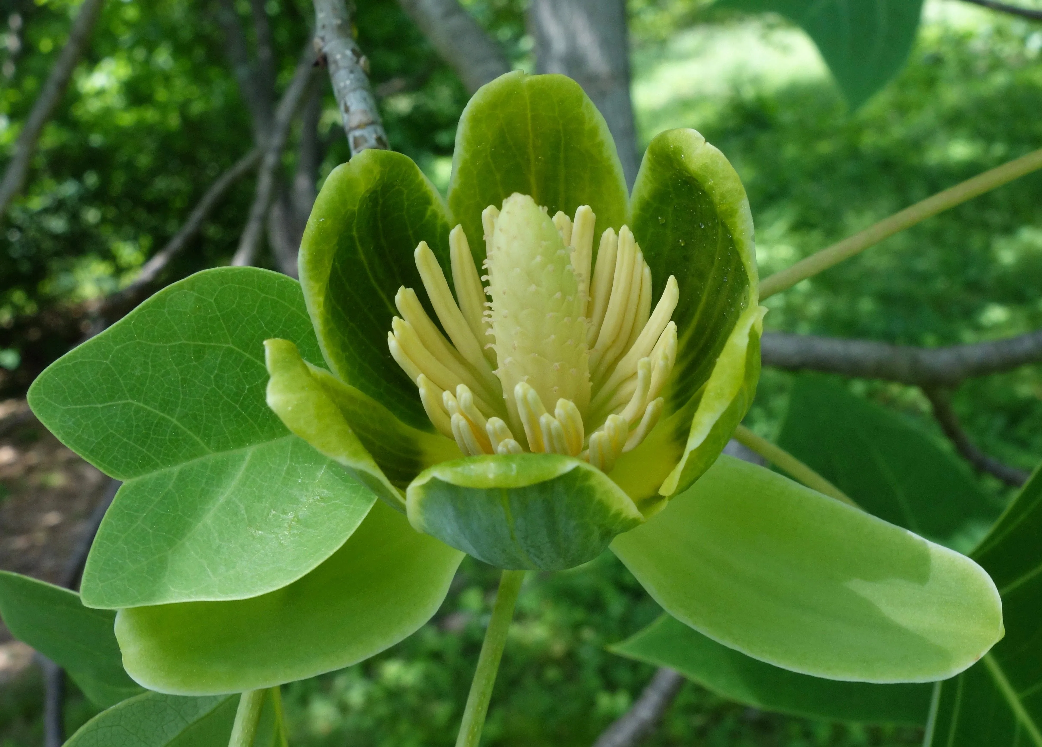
Q1. Seen from the camera, which is farther off, the green petal at (812, 581) or the yellow-green petal at (521, 508)? Answer in a sentence.
A1. The green petal is deeper.

Q2. Please determine how far apart the green petal at (812, 581) and the yellow-green petal at (521, 508) are. Answer in a sentence.
A2. It's about 48 millimeters.

Q3. Please tell me the depth of the spot at (767, 598) as seen from the camera. Tell me briefly.
A3. 172 millimeters from the camera.

Q4. From the spot at (686, 569), how far is the spot at (367, 580)? Answer in a sentence.
A4. It's about 44 millimeters.

Q5. How far off is the spot at (90, 414) from whoever took this picture? Answer in a sentence.
A5. The depth is 172 millimeters.

